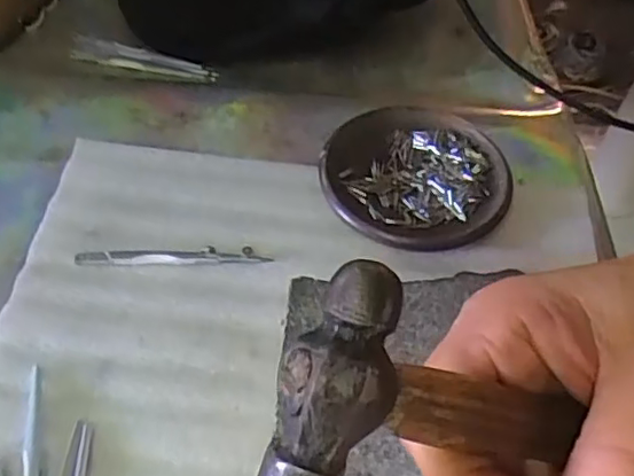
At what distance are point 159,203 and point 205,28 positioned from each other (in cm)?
19.3

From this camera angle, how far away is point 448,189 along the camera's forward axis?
0.415 metres

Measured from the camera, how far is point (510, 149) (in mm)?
457

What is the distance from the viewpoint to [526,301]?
19.2 cm

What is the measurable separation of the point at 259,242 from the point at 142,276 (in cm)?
6.9

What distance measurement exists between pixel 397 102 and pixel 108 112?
19.6cm

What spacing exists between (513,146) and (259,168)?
16.9 cm

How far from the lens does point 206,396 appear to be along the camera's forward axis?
34.5 cm

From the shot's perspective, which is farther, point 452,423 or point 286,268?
point 286,268

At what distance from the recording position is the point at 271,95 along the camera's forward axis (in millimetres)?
490

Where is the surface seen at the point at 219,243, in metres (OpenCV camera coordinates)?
(-0.056, 0.003, 0.400)

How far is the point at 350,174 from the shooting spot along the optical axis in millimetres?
426

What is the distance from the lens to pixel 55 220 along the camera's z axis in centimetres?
40.5

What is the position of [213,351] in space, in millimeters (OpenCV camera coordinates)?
(-54, 59, 360)

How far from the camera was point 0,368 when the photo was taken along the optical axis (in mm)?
350

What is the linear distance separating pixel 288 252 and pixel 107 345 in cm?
11.1

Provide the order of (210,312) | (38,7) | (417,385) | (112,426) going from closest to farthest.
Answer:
(417,385) < (112,426) < (210,312) < (38,7)

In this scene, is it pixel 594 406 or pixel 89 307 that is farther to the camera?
pixel 89 307

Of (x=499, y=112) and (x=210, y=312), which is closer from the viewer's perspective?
(x=210, y=312)

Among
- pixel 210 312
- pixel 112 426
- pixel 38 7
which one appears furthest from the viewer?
pixel 38 7

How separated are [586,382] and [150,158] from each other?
319 mm

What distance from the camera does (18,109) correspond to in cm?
47.4

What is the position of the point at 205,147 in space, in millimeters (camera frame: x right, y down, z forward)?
(-71, -58, 444)
